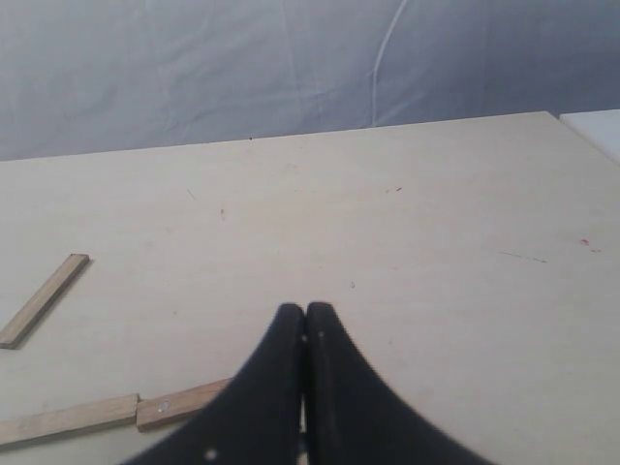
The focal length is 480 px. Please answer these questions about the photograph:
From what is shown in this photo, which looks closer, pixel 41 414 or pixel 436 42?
pixel 41 414

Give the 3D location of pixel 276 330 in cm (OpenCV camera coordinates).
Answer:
(-0.7, 2.4, 9.9)

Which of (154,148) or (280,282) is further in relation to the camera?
(154,148)

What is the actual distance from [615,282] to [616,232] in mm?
75

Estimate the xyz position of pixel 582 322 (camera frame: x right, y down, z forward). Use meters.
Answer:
(0.202, 0.080, 0.356)

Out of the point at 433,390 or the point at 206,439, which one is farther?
the point at 433,390

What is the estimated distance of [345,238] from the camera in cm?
46.3

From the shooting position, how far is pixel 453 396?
31.2cm

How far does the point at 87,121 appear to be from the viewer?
76.6 cm

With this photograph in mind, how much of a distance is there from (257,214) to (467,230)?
0.214 metres

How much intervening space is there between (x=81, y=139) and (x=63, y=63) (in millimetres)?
123

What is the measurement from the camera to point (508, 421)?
295 mm

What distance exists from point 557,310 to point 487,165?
23.5 cm

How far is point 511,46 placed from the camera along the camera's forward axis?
2.478 ft

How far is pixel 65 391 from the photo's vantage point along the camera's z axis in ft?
1.112

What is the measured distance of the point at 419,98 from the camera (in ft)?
2.607

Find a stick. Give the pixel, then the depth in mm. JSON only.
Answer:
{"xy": [185, 403], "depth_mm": 318}

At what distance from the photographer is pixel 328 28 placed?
2.387 ft
